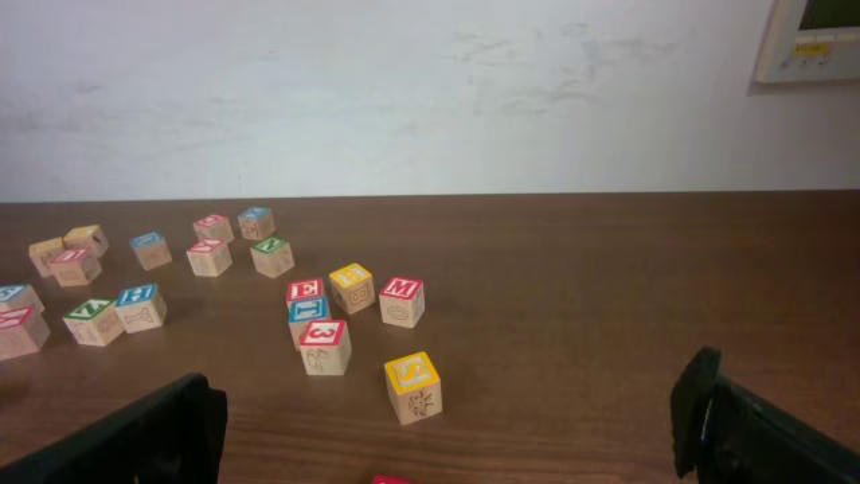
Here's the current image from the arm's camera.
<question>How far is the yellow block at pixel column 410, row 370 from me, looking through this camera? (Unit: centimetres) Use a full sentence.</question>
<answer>In this image, the depth of the yellow block at pixel column 410, row 370 is roughly 29.6 centimetres.</answer>
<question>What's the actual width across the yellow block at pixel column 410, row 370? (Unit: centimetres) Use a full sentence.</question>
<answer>Measured across, the yellow block at pixel column 410, row 370 comes to 3.1 centimetres.</answer>
